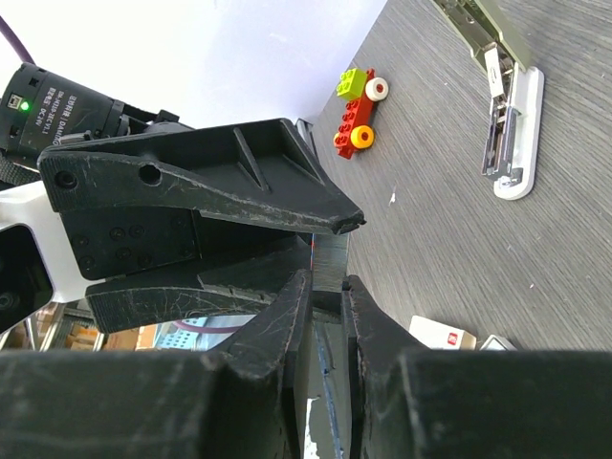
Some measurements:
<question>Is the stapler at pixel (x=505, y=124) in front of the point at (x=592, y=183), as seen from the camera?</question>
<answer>No.</answer>
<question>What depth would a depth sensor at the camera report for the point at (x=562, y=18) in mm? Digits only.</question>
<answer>300</answer>
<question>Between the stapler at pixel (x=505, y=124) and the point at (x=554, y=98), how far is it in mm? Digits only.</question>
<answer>43</answer>
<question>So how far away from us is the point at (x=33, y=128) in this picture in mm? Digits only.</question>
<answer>228</answer>
